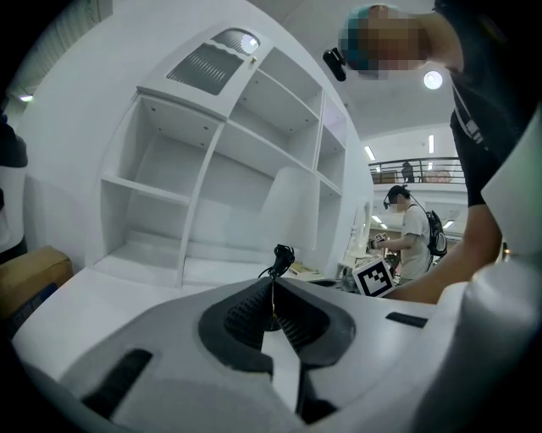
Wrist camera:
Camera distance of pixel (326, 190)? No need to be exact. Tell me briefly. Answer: Roughly 67 cm.
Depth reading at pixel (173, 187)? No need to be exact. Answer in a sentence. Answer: It's about 44 cm away.
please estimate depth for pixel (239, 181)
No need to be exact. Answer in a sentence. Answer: The depth is 60 cm.
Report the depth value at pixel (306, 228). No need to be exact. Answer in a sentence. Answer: I'd say 26 cm.
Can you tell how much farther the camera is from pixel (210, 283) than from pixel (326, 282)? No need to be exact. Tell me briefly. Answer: Roughly 11 cm farther from the camera.
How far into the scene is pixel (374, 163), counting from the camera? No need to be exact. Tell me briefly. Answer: Somewhere near 329 cm.
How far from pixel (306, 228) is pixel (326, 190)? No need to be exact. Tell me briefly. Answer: Roughly 50 cm in a straight line.
